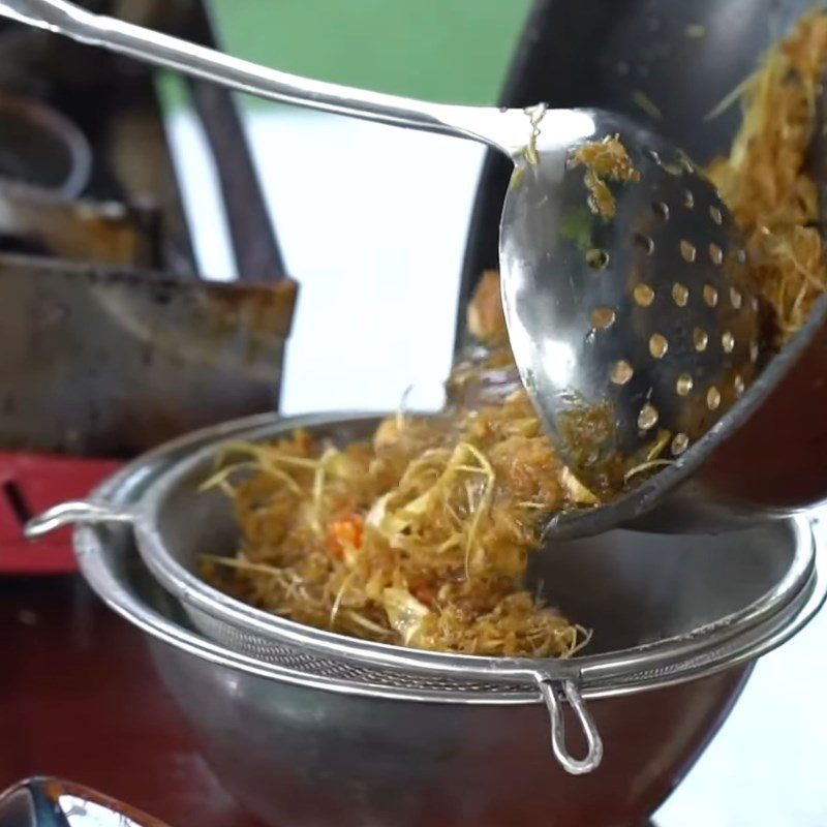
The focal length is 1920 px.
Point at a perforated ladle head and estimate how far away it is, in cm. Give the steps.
Pixel: (628, 305)
Edges: (603, 113), (646, 469)
Span in pixels = sqrt((646 - 603)^2 + (469 - 113)^2) = 359 px
Actual span: about 11.2 cm
Depth = focal length * actual span / span in pixels = 1920 * 11.2 / 359 = 59.9 cm
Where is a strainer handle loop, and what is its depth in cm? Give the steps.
Pixel: (74, 517)
Edges: (26, 524), (130, 512)
Span in pixels = sqrt((130 - 26)^2 + (524 - 512)^2) = 105 px
Actual span: about 3.6 cm
Depth = focal length * actual span / span in pixels = 1920 * 3.6 / 105 = 65.8 cm
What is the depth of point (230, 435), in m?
0.741
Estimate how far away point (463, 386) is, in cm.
68.6
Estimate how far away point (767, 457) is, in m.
0.546
